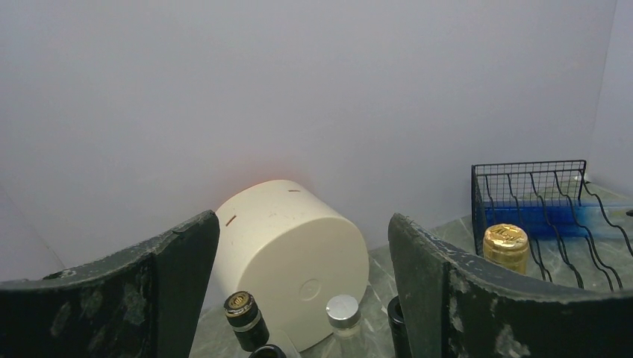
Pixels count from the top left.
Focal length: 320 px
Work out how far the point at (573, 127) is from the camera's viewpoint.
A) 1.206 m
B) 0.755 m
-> B
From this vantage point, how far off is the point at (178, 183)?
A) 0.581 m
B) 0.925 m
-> A
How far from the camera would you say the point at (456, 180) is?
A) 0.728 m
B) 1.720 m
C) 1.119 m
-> A
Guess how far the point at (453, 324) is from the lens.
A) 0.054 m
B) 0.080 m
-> B
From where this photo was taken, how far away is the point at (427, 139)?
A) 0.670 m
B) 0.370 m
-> A
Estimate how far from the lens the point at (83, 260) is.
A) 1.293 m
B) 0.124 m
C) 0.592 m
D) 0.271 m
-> C
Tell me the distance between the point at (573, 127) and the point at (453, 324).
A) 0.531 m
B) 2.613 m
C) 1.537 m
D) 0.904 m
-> D
